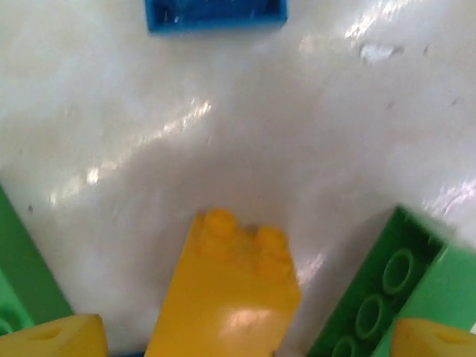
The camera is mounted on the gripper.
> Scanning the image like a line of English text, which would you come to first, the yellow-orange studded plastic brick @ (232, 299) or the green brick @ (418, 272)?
the yellow-orange studded plastic brick
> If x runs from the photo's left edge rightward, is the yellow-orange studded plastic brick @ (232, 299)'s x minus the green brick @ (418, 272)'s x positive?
no
